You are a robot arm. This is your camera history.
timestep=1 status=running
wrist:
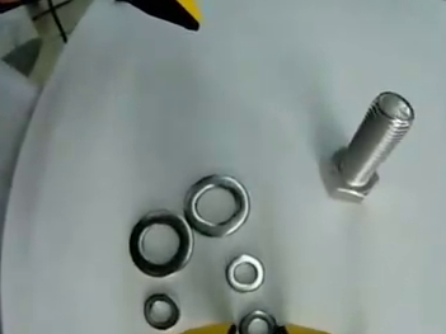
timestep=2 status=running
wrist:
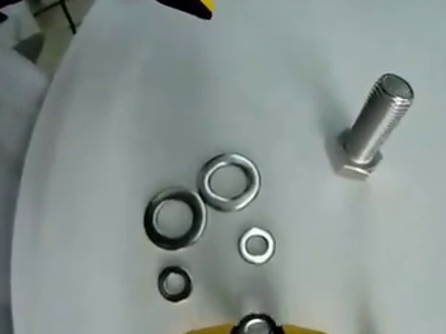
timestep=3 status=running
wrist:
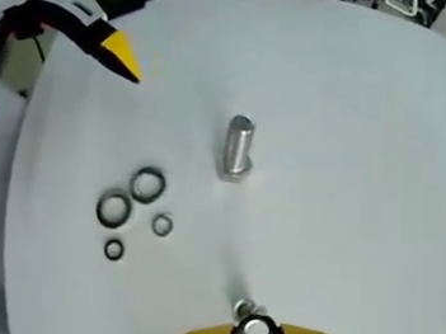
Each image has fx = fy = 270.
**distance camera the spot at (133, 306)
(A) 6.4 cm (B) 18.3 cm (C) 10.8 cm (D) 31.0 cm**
B

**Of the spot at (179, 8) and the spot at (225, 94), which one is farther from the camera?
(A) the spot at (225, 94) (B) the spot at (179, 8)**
B

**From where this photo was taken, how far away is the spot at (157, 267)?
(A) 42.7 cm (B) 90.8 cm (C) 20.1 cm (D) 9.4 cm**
C

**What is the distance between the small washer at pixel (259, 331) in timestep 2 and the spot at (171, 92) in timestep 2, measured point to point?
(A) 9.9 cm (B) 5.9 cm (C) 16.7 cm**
C

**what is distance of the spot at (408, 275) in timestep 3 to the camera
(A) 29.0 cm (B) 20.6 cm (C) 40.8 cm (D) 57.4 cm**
B

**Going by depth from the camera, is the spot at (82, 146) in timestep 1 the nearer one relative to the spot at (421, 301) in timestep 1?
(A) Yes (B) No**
B

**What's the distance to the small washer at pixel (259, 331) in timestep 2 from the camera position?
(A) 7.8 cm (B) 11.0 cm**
B

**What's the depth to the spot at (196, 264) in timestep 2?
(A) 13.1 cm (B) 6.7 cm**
A

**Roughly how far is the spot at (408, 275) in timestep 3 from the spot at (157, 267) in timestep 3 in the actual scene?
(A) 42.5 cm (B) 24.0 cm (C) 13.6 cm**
B

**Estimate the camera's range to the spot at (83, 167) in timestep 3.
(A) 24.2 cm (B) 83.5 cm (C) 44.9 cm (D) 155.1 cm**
A

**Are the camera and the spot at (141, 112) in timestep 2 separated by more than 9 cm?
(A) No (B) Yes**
B

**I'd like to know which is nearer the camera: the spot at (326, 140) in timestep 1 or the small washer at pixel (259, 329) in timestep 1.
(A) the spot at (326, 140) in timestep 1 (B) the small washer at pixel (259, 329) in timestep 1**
B

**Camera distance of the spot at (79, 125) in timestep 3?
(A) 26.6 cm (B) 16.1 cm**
A

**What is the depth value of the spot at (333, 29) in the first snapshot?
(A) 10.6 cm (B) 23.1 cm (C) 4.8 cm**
B

